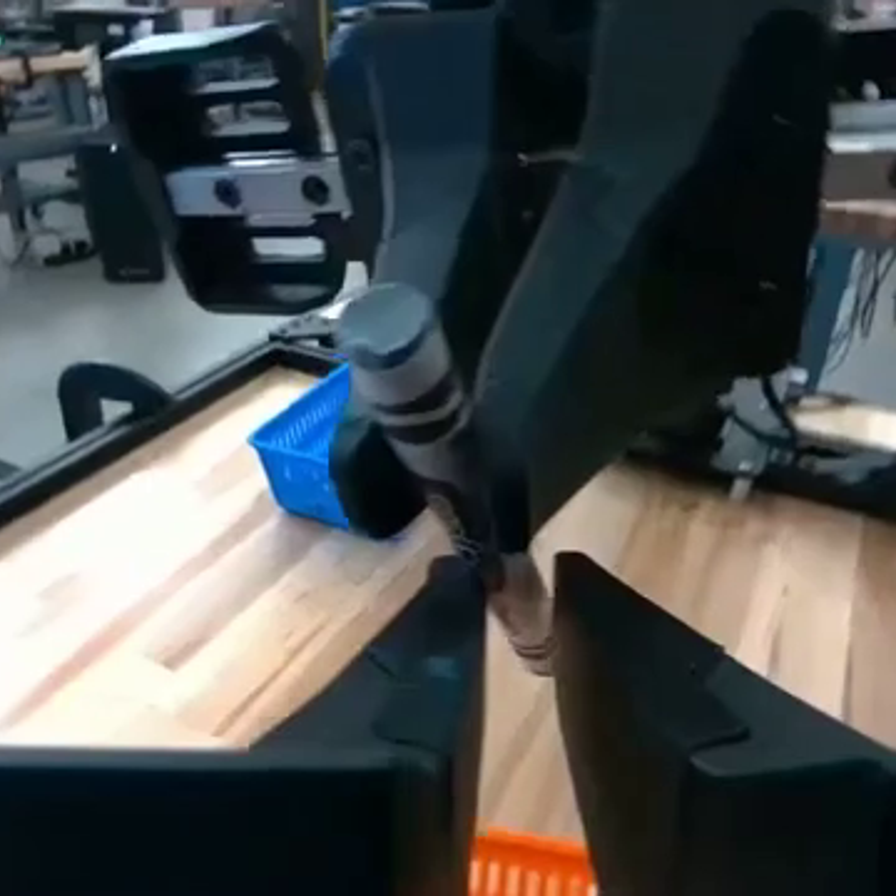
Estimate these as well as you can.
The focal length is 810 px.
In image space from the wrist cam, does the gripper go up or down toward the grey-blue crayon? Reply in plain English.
Per the wrist feed, pointing the jaws at the grey-blue crayon needs a move up.
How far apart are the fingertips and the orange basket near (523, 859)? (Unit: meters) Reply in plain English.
Straight-line range from the fingertips to the orange basket: 0.210 m.
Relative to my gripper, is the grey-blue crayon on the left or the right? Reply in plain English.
Measured against the claw, the grey-blue crayon lies left.
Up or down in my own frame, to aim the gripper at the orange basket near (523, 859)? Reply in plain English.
In gripper coordinates, the vertical direction toward the orange basket near (523, 859) is down.
